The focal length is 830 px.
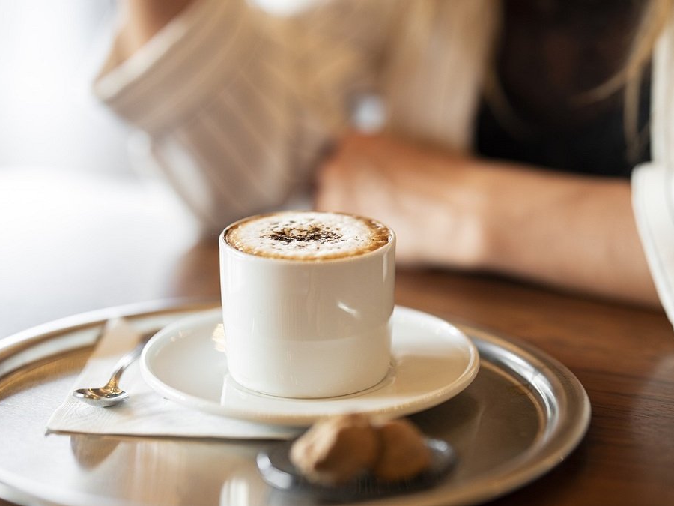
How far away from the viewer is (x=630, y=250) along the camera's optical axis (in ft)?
2.51

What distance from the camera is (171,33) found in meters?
0.89

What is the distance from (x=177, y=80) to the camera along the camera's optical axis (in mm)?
906

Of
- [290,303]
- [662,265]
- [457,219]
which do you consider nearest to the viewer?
[290,303]

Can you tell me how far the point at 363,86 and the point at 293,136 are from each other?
25 centimetres

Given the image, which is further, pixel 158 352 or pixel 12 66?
pixel 12 66

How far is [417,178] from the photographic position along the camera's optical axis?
0.95 metres

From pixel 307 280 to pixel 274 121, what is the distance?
564 millimetres

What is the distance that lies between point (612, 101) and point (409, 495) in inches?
28.5

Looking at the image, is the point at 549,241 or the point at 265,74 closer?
the point at 549,241

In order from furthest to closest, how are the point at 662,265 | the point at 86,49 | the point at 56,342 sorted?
the point at 86,49, the point at 662,265, the point at 56,342

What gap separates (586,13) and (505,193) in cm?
28

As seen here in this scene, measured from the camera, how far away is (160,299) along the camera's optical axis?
2.46 feet

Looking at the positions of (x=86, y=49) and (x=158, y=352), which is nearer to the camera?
(x=158, y=352)

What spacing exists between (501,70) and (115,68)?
0.48 meters

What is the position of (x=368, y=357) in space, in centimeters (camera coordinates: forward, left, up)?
(50, -2, -6)

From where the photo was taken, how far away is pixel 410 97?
113 cm

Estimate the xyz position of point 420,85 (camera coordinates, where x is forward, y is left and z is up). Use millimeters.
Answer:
(1115, -111, 224)

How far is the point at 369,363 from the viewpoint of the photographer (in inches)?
19.6

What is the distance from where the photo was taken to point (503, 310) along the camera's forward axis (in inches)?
29.0

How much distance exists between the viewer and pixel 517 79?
1.06m

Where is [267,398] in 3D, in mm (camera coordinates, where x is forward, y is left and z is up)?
(489, 41, -85)

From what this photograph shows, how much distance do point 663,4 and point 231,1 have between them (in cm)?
46
